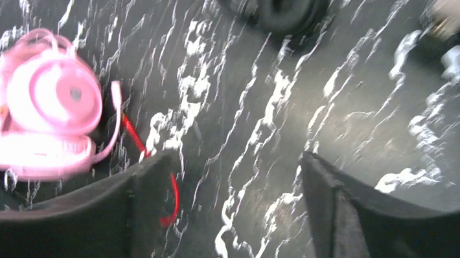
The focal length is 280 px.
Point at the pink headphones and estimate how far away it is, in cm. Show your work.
Position in the image: (43, 114)
Opposite edges: (21, 179), (76, 55)
Span in the image = √((76 - 21)² + (179 - 55)²) = 136 px
Real span ≈ 16.4 cm
Distance = focal length · real span / span in the image = 280 · 16.4 / 136 = 33.8 cm
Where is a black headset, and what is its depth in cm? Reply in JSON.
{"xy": [284, 7], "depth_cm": 28.0}
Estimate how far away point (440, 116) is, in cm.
29.2
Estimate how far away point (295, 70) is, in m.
0.333
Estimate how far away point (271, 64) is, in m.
0.341
